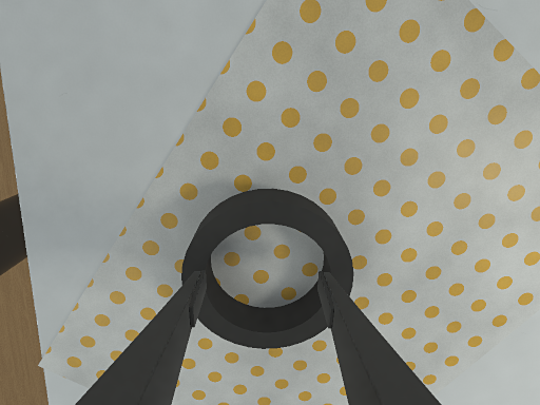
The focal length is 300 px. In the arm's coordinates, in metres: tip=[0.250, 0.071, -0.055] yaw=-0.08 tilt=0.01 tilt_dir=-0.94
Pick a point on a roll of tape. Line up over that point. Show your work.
Roll of tape: at (261, 320)
Spot straight below the gripper: (262, 253)
Error right in the image ≈ 0.000 m
Error up in the image ≈ -0.043 m
Image right, in the arm's axes = (cos(yaw), sin(yaw)) = (cos(-0.08), sin(-0.08)) = (0.997, -0.080)
Image up, in the arm's axes = (-sin(yaw), cos(yaw)) = (0.080, 0.997)
Move = error right × image right + error up × image up = 0.000 × (0.997, -0.080) + (-0.043) × (0.080, 0.997) = (-0.003, -0.043) m
Target = tip + move = (0.250, 0.071) + (-0.003, -0.043) = (0.247, 0.028) m
Distance to move = √((-0.003)² + (-0.043)²) = 0.043 m
Lined up to begin with (within 0.02 m)? 0.043 ≥ 0.02, so no
